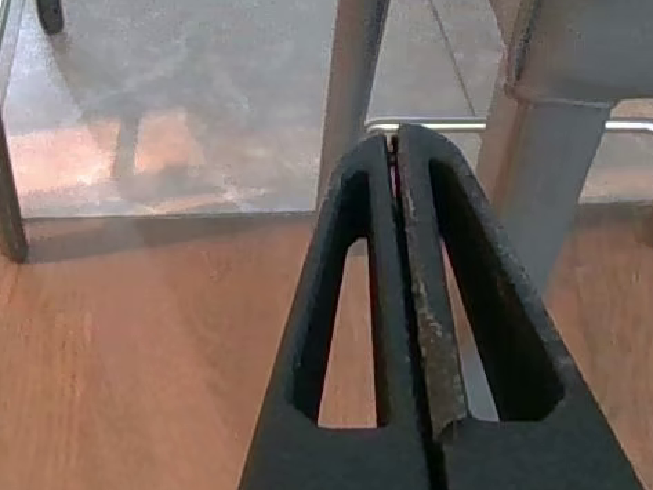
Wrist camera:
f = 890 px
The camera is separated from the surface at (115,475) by 79.9 centimeters.
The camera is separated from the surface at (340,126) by 84.6 centimeters.
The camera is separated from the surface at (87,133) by 109.3 centimeters.
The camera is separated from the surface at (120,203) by 101.8 centimeters.
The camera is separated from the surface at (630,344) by 94.7 centimeters.
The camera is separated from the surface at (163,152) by 108.1 centimeters.
